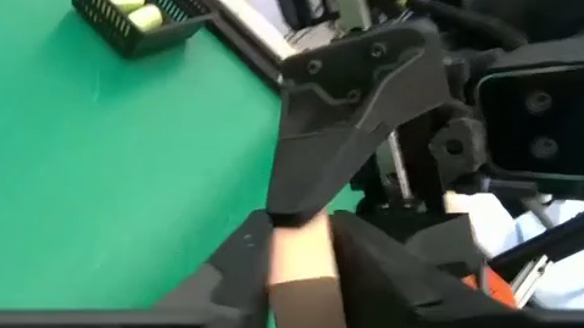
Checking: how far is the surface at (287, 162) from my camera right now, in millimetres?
Approx. 120 mm.
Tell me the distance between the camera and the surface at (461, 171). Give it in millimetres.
Approx. 165 mm.
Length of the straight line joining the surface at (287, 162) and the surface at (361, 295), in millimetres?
Approx. 51 mm.
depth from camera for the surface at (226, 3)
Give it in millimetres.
Approx. 632 mm.
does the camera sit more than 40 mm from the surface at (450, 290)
Yes.
